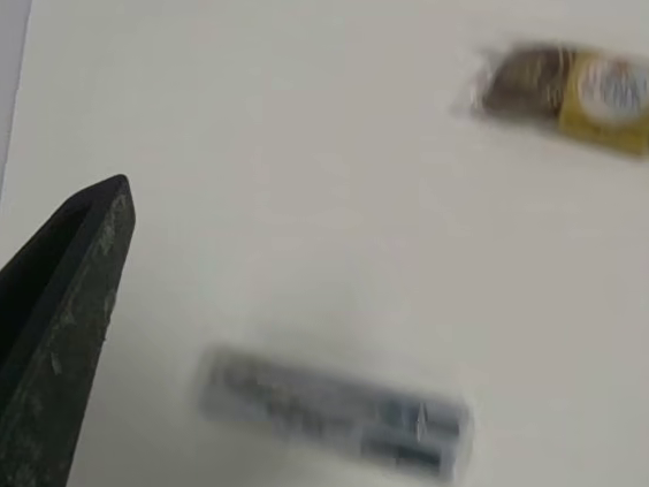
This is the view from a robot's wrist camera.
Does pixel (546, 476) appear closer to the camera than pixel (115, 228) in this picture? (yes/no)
No

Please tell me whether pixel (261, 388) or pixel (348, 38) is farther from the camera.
pixel (348, 38)

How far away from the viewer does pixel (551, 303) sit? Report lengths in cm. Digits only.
33.7

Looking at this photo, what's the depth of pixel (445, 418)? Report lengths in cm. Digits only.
32.2

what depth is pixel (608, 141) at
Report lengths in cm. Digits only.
34.9

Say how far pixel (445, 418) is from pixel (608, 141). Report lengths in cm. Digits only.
15.1

